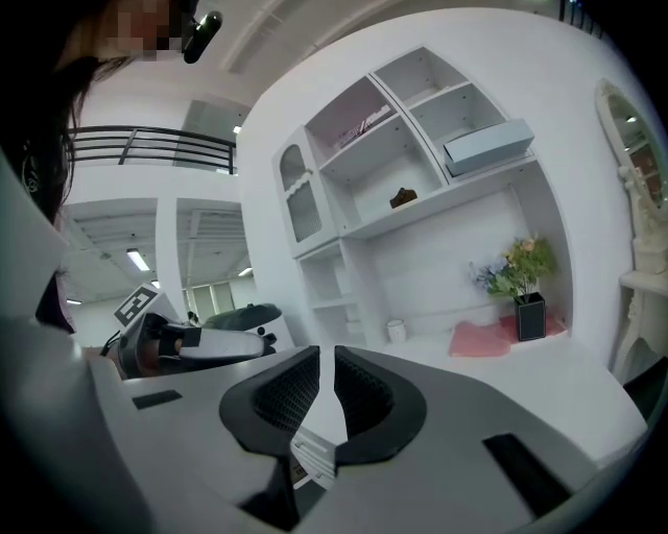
Quick check: how far is point 479,249 from the cup at 395,330? Use cm. Round it. Number only.
Answer:
49
Check: the cup at 395,330 nearer than 100cm to camera?
Answer:
Yes.
Along the viewing direction, how far away is the dark bowl at 404,196? Use cm. Round it. Number only.
Answer:
49
If I drew a straight line from the dark bowl at 404,196 to point 234,268, how long would it be? Use cm. Round it. Number only.
Answer:
623
Not the pixel distance, the real one: how far is point 335,207 from point 379,343? Use cm. Round it. Number only.
Answer:
63
Camera distance of point 479,249? Use cm. Round it. Number only.
Answer:
50
